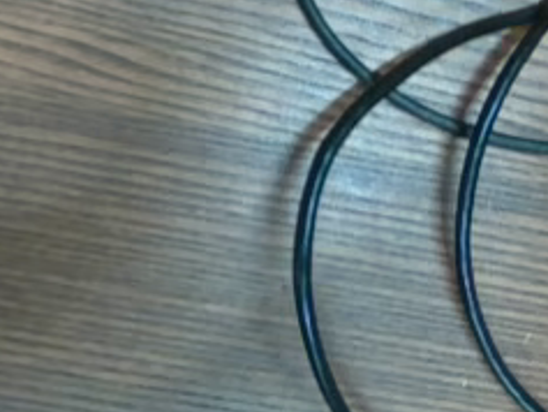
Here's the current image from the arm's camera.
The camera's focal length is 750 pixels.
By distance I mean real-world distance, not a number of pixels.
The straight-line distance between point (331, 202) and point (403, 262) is 2.8 cm.
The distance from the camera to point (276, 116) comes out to 21.9 cm.
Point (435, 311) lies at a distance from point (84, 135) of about 11.6 cm.
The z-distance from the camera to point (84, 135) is 21.5 cm.
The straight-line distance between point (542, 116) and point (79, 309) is 14.9 cm.
